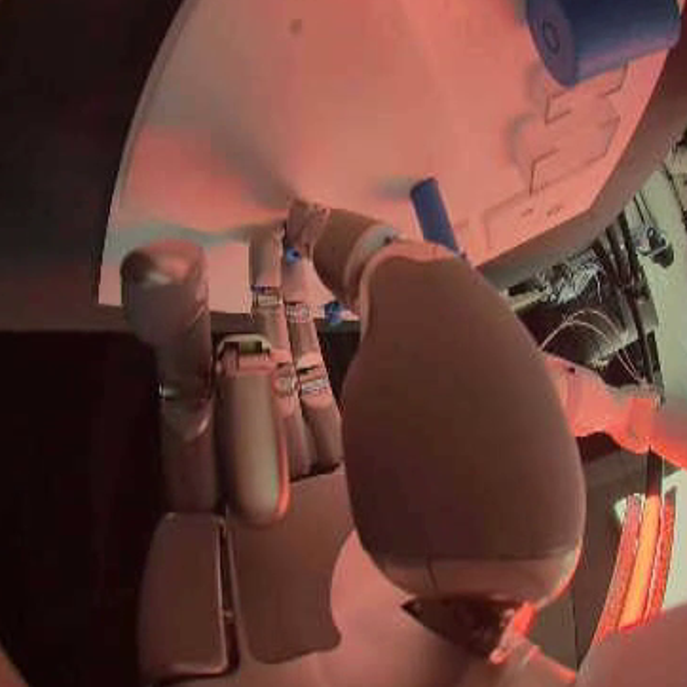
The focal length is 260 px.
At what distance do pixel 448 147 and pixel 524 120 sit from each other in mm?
51

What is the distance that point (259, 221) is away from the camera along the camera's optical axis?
128 mm

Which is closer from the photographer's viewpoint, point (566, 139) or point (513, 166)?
point (566, 139)

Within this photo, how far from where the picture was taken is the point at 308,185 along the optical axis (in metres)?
0.118

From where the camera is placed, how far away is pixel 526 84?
0.254ft

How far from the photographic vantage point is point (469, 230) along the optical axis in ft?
0.702

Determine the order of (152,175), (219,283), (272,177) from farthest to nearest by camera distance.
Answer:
(219,283), (272,177), (152,175)

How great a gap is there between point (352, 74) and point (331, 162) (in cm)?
3.9

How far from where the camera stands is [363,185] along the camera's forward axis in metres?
0.129

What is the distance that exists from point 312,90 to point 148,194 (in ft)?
0.251

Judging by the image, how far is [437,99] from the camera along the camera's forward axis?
87mm

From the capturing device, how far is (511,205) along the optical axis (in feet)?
0.590

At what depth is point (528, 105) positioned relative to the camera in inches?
3.50

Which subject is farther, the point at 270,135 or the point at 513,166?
the point at 513,166

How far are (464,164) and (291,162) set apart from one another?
4.12 inches

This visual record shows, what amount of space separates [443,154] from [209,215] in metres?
0.128

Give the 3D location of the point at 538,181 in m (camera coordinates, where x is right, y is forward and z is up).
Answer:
(0.128, 0.123, 0.084)

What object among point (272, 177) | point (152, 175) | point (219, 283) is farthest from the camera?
point (219, 283)

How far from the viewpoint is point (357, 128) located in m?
0.095

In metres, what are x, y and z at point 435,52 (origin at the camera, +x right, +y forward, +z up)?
(0.034, 0.066, 0.088)

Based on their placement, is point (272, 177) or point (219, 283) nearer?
point (272, 177)

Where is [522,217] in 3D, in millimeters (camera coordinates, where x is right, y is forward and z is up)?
(176, 198, 97)

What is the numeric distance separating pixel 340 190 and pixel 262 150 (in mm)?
50
